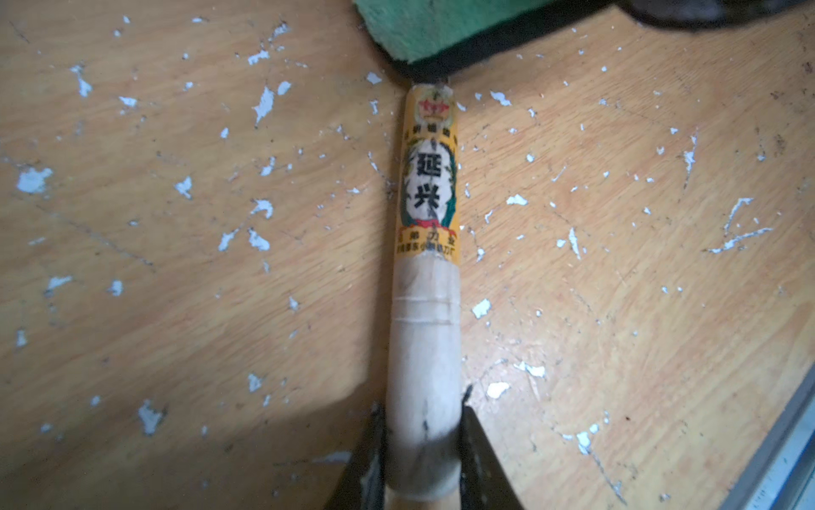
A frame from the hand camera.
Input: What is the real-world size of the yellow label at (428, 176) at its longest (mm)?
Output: I make the yellow label at (428, 176) about 63 millimeters.
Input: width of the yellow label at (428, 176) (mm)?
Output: Approximately 21 millimeters.
